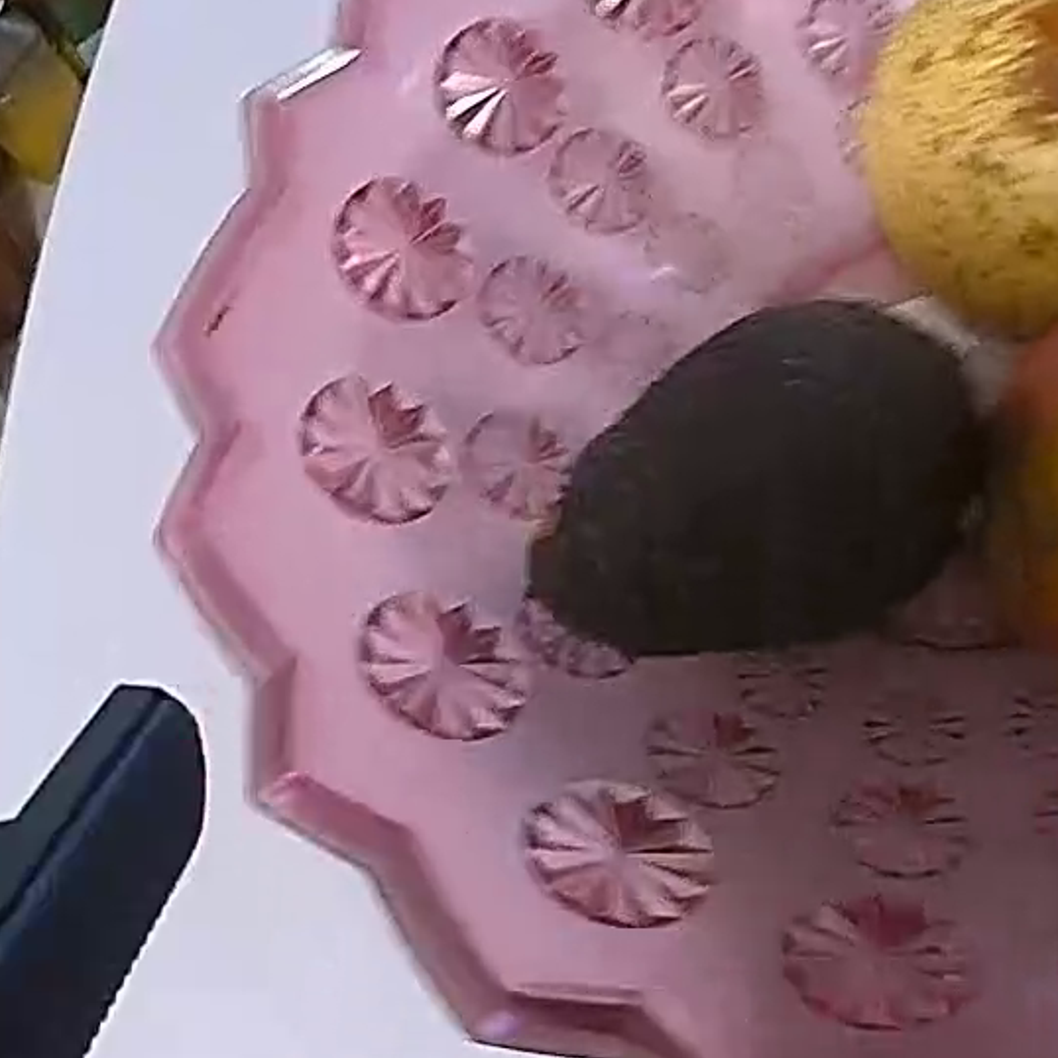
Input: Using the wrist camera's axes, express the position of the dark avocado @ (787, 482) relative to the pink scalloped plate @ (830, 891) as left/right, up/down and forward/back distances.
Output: left 0.7 centimetres, up 6.3 centimetres, forward 1.4 centimetres
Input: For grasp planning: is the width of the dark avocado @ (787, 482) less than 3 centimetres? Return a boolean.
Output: false
